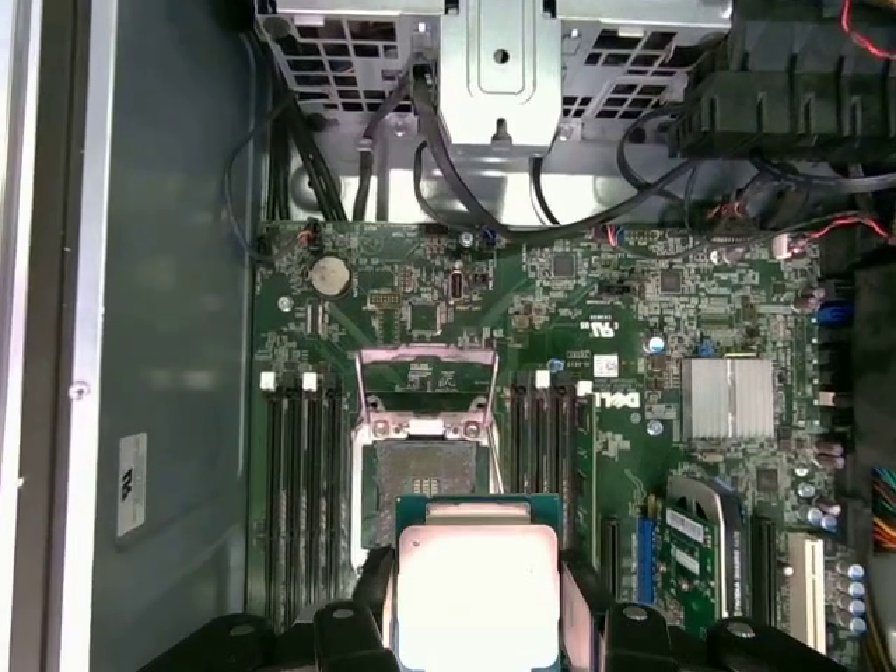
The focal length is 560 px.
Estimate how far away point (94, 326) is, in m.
0.138
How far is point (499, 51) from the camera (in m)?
0.219
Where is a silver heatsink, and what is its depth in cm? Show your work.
Position in the image: (730, 392)
Edge pixels: (683, 399), (773, 399)
Size in pixels = 773 − 683 = 90 px
True size ≈ 4.7 cm
Distance = focal length × true size / size in pixels = 560 × 4.7 / 90 = 29.2 cm
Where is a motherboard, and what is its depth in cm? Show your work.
Position in the image: (639, 388)
Edge pixels: (249, 422), (837, 456)
Size in pixels = √((837 − 249)² + (456 − 422)²) = 589 px
True size ≈ 30.9 cm
Distance = focal length × true size / size in pixels = 560 × 30.9 / 589 = 29.4 cm
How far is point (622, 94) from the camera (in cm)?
28.1
